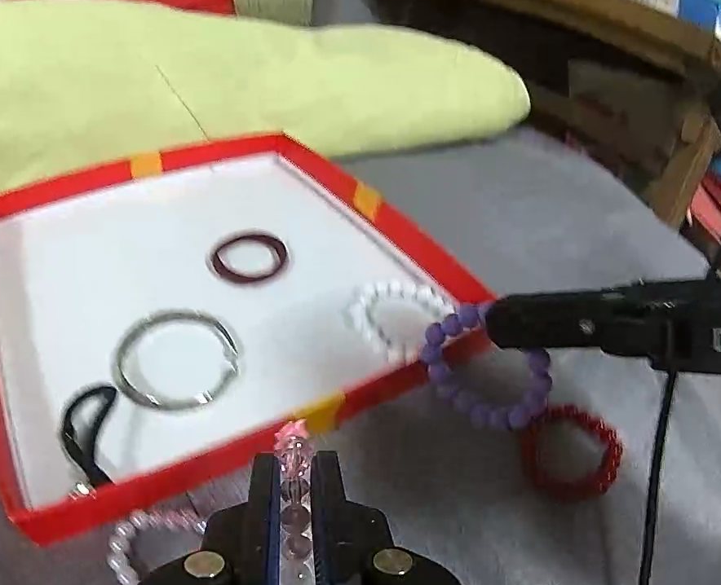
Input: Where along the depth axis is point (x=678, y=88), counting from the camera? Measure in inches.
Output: 26.2
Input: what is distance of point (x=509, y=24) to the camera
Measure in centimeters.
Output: 100.3
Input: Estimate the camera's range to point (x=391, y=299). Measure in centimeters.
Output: 30.7
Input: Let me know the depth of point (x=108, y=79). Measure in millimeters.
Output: 339
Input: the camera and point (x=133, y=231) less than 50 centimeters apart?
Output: Yep.
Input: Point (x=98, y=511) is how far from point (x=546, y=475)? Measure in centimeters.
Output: 20.9
